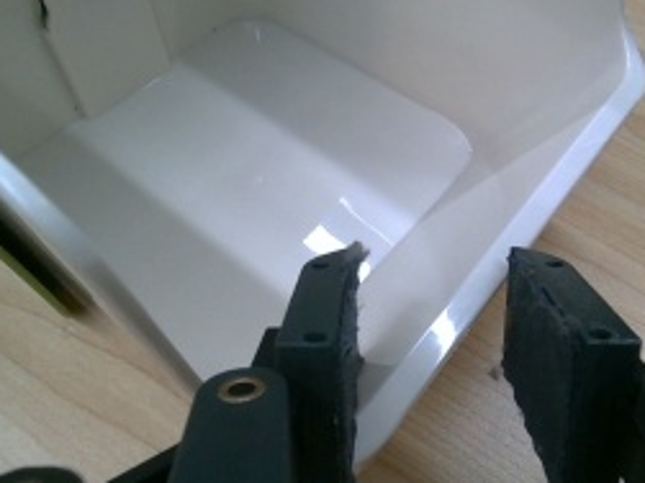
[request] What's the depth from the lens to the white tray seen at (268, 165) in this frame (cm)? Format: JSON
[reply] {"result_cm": 19.4}
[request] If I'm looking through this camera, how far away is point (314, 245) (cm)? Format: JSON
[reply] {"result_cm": 17.7}
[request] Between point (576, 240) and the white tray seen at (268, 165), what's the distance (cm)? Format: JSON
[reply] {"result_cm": 10.5}
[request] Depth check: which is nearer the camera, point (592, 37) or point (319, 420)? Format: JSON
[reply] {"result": "point (319, 420)"}
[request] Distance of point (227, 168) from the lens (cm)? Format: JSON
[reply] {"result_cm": 19.4}
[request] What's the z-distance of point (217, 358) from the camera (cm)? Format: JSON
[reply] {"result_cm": 15.8}
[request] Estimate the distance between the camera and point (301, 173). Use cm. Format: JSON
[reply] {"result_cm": 19.2}
